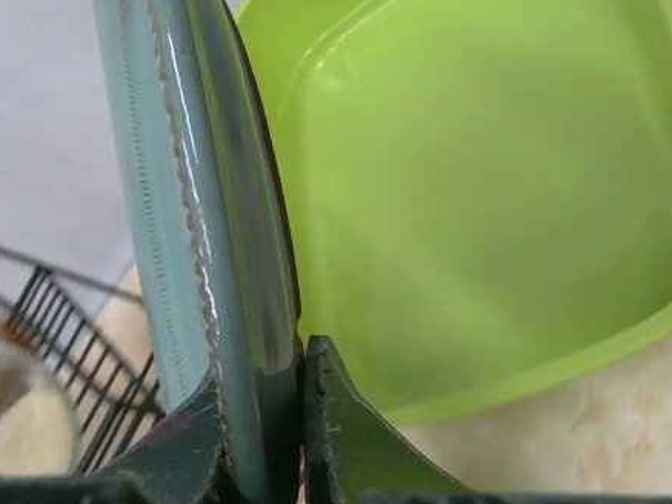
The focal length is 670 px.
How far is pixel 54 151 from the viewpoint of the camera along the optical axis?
1.860 ft

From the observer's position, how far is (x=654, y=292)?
333 millimetres

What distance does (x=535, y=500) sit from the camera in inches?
1.35

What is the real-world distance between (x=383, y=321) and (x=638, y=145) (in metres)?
0.178

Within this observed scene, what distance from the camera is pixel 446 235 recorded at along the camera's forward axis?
41.9 cm

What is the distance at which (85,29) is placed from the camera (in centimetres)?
53.0

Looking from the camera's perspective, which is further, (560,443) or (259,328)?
(560,443)

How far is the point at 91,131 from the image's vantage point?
1.887 ft

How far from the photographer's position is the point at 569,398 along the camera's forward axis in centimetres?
34.2

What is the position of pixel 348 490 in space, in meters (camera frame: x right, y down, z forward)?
(0.001, 0.025, 0.069)

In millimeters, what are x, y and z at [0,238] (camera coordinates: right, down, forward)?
(-301, -12, 580)

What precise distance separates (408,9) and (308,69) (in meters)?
0.091

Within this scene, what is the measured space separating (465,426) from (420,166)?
173 mm

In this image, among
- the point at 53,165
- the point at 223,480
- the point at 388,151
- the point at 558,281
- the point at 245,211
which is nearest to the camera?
the point at 223,480

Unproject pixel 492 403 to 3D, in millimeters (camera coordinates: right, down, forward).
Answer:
(65, 64, 282)

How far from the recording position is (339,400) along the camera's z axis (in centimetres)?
10.5

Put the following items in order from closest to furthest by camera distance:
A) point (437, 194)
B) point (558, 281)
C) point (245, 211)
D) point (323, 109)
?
point (245, 211) → point (558, 281) → point (437, 194) → point (323, 109)

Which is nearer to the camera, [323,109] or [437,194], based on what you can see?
[437,194]

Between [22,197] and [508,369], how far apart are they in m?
0.438

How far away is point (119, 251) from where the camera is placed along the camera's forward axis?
649 millimetres

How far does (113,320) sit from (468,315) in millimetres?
369

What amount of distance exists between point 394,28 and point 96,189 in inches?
11.98

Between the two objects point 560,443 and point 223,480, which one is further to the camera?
point 560,443
